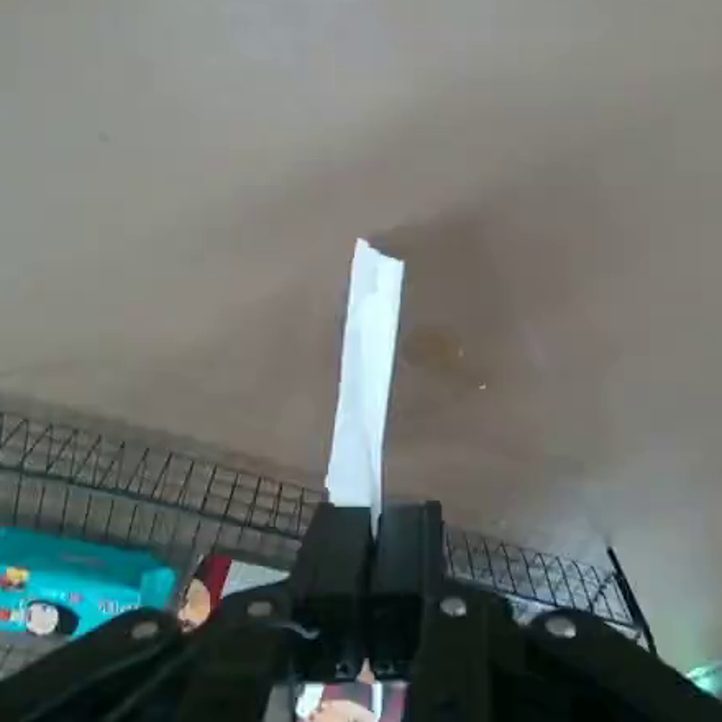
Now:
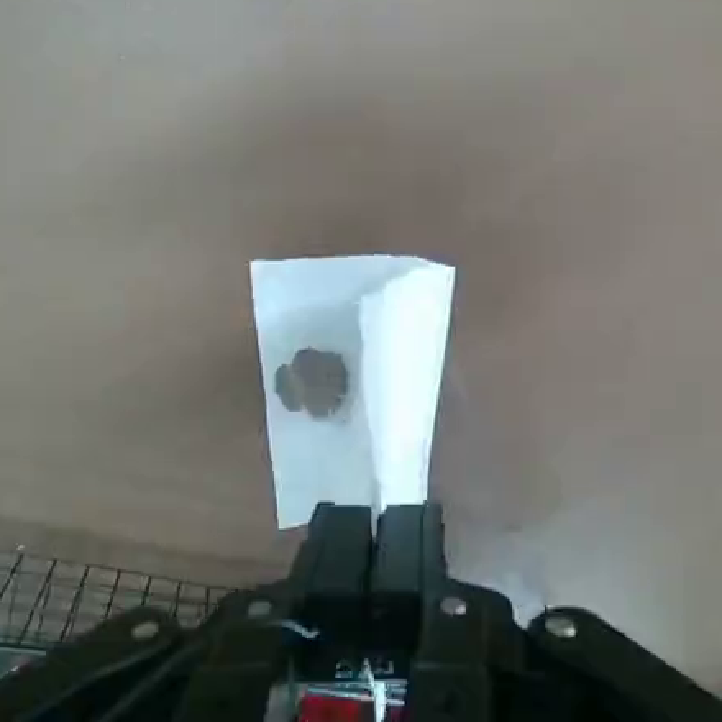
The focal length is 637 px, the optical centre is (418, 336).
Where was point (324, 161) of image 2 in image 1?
[436, 188]
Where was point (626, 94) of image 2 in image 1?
[662, 132]
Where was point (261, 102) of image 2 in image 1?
[394, 148]
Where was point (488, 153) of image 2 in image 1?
[556, 179]
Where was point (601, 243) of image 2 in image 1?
[646, 245]
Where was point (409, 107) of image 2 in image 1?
[498, 148]
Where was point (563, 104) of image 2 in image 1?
[613, 141]
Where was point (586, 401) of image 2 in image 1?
[637, 371]
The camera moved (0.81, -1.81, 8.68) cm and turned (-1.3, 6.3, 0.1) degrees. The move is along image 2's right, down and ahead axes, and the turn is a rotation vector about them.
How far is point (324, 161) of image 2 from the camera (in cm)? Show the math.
In image 1: (436, 188)
Lens distortion: small
Without the rotation = (436, 188) rotated by (1.3, -6.3, -0.1) degrees = (365, 172)
Disparity in x = 365 − 324 = 41 px
Pixels from centre = 365 − 418 = -53 px
Depth = (focal length × move right − pixels from centre × move ahead) / disparity = (637 × 0.81 − (-53) × 8.68) / 41 = (515.97 − (-460.04)) / 41 = 976.01 / 41 = 23.8 cm
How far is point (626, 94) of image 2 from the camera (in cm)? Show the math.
In image 1: (662, 132)
Lens distortion: small
Without the rotation = (662, 132) rotated by (1.3, -6.3, -0.1) degrees = (586, 123)
Disparity in x = 586 − 626 = -40 px
Pixels from centre = 586 − 418 = 168 px
Depth = (focal length × move right − pixels from centre × move ahead) / disparity = (637 × 0.81 − 168 × 8.68) / (-40) = (515.97 − 1458.24) / (-40) = -942.27 / (-40) = 23.6 cm
